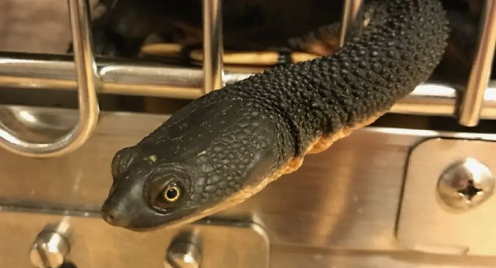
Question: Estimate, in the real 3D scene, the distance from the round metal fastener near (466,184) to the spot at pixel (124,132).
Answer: Best guess: 7.2cm.

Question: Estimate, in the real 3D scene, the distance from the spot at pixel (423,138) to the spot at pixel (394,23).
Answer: Best guess: 2.4cm.

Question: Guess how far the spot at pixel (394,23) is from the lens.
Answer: Roughly 19.3cm.

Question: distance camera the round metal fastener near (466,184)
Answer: 19.9cm, roughly.

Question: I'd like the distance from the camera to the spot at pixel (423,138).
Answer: That's 19.7cm.

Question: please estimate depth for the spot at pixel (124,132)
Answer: Roughly 20.2cm from the viewpoint.

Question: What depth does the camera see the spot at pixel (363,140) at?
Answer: I'd estimate 19.9cm.

